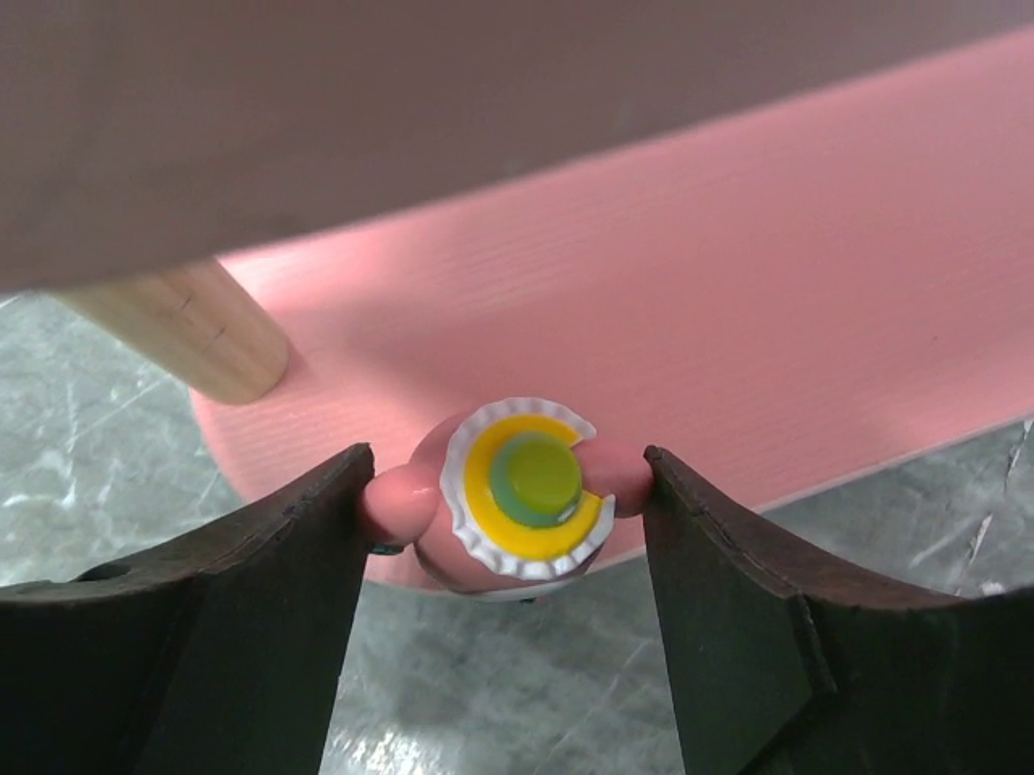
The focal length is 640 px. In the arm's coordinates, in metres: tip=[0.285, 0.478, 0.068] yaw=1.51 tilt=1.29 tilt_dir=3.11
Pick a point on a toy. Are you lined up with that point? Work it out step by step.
Toy: pixel (508, 499)
Going straight down, the gripper lands at: (506, 462)
Gap right in the image: about 0.006 m
Gap up in the image: about -0.018 m
Image right, in the arm's axes = (cos(yaw), sin(yaw)) = (cos(1.51), sin(1.51)) = (0.061, 0.998)
Image up, in the arm's axes = (-sin(yaw), cos(yaw)) = (-0.998, 0.061)
Move = gap right * image right + gap up * image up = 0.006 * (0.061, 0.998) + (-0.018) * (-0.998, 0.061) = (0.018, 0.005) m
Goal = tip + move = (0.285, 0.478) + (0.018, 0.005) = (0.303, 0.483) m
Distance to move = sqrt(0.018^2 + 0.005^2) = 0.019 m
Lined up (within 0.02 m)? 0.019 < 0.02, so yes
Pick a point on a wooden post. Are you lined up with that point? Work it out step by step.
Wooden post: pixel (188, 318)
Going straight down, the gripper lands at: (506, 462)
Gap right in the image: about -0.071 m
Gap up in the image: about 0.028 m
Image right, in the arm's axes = (cos(yaw), sin(yaw)) = (cos(1.51), sin(1.51)) = (0.061, 0.998)
Image up, in the arm's axes = (-sin(yaw), cos(yaw)) = (-0.998, 0.061)
Move = gap right * image right + gap up * image up = -0.071 * (0.061, 0.998) + 0.028 * (-0.998, 0.061) = (-0.032, -0.069) m
Goal = tip + move = (0.285, 0.478) + (-0.032, -0.069) = (0.253, 0.409) m
Distance to move = sqrt((-0.032)^2 + (-0.069)^2) = 0.076 m
Lined up (within 0.02 m)? 0.076 >= 0.02, so no
